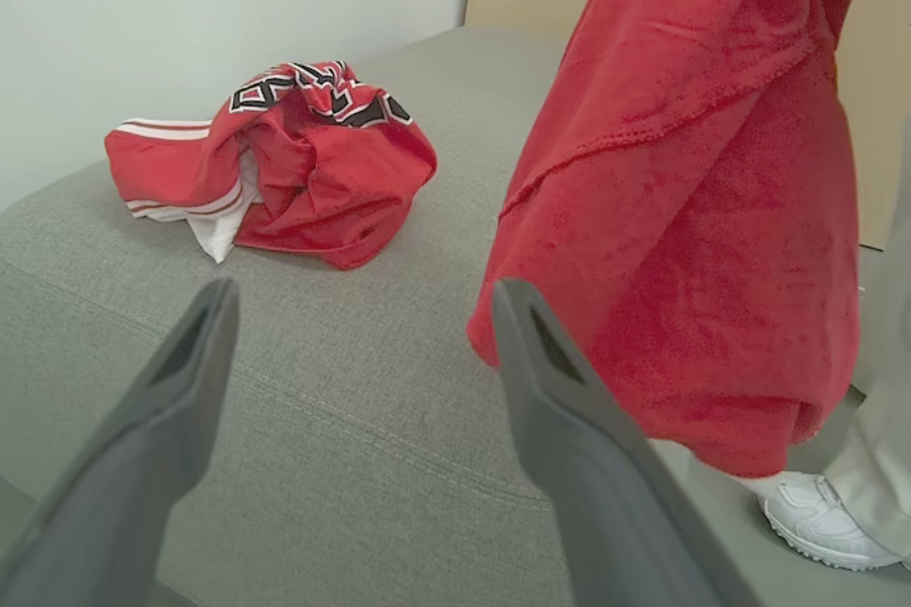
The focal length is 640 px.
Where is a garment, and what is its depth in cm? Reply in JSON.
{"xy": [678, 212], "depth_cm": 25.8}
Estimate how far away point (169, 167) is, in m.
0.460
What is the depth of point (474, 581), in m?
0.359
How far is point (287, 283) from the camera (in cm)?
44.0
